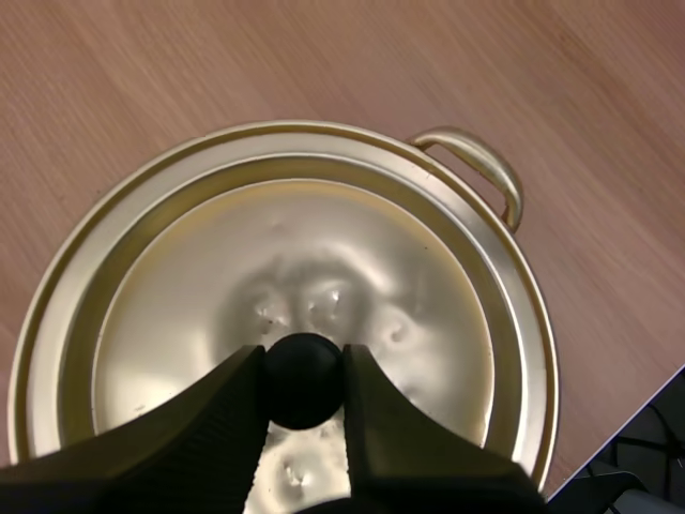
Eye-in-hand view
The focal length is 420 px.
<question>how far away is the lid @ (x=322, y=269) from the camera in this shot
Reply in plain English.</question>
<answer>Approximately 15.1 centimetres.</answer>
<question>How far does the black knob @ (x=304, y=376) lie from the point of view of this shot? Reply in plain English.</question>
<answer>Close to 11.5 centimetres.</answer>
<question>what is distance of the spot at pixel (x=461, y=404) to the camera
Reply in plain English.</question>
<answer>Looks like 14.5 centimetres.</answer>
